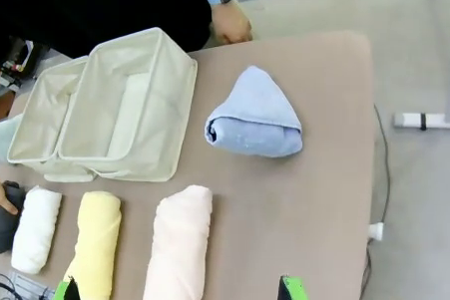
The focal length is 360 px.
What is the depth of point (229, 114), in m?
0.488
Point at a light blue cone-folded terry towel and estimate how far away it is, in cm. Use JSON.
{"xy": [256, 123], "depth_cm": 50.9}
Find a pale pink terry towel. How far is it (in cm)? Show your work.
Position in the image: (175, 284)
Endpoints: (152, 252), (205, 259)
Apparent size = √((205 - 152)² + (259 - 252)²) = 53 px
True size ≈ 9.0 cm
Distance from the camera = focal length · true size / apparent size = 360 · 9.0 / 53 = 61.1 cm
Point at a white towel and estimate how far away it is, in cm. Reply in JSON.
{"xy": [35, 232], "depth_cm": 82.0}
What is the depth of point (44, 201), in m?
0.835
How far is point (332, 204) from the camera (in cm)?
53.5
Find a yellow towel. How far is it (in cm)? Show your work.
Position in the image: (90, 267)
Endpoints: (76, 246), (114, 251)
Apparent size = √((114 - 76)² + (251 - 246)²) = 38 px
True size ≈ 7.9 cm
Distance from the camera = focal length · true size / apparent size = 360 · 7.9 / 38 = 74.8 cm
